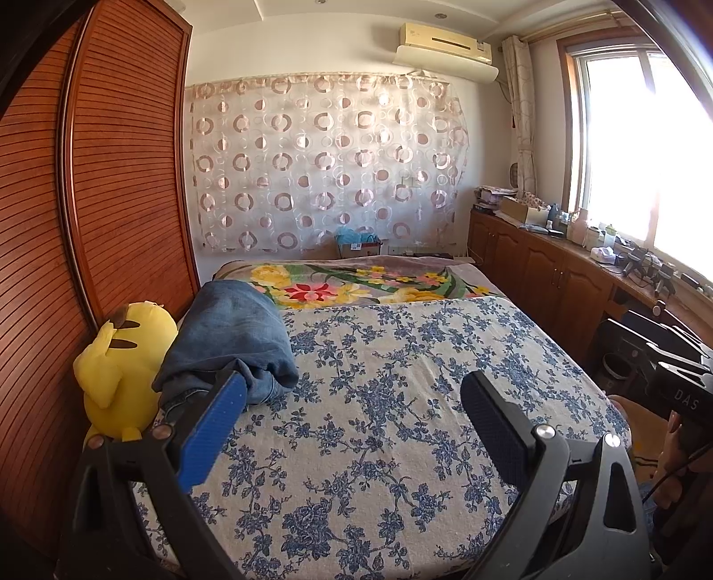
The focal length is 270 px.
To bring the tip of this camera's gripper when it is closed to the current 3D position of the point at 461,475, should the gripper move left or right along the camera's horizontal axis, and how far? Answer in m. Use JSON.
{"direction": "right", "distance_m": 0.118}

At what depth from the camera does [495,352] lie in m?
0.422

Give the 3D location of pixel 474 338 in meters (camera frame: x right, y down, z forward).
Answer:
(0.220, 0.078, 0.460)

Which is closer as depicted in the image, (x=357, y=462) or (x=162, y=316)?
(x=357, y=462)

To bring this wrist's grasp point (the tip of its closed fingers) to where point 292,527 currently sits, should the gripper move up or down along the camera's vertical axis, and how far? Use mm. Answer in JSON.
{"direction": "down", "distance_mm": 183}

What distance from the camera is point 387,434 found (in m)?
0.294

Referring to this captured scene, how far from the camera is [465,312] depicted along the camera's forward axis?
539mm

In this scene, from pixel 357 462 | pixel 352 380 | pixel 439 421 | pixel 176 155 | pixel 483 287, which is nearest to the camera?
pixel 357 462

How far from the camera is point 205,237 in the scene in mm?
2008

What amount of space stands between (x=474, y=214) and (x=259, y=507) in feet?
8.034

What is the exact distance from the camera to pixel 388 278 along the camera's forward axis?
4.525ft

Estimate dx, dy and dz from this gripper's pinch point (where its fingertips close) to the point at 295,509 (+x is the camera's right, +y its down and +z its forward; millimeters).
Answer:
(-57, 173, 72)

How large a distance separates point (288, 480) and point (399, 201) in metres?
2.143

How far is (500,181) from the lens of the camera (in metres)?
2.101

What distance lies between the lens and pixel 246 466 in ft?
0.794

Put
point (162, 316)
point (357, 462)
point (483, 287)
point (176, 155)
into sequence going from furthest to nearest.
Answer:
point (483, 287) → point (176, 155) → point (162, 316) → point (357, 462)

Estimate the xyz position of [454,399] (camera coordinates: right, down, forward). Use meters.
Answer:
(0.138, 0.141, 0.338)

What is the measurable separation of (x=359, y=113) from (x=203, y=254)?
170.5 cm

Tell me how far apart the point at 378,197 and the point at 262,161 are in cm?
95.4

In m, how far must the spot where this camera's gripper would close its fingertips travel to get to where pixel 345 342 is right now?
0.328

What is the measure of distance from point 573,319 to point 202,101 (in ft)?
9.650

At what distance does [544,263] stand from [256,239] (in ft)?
6.914

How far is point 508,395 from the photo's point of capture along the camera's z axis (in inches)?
13.14

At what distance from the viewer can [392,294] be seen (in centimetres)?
122.3

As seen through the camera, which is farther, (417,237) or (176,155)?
(417,237)

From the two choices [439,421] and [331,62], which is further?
[331,62]

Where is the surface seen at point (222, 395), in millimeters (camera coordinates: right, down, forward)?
(-47, 35, 85)
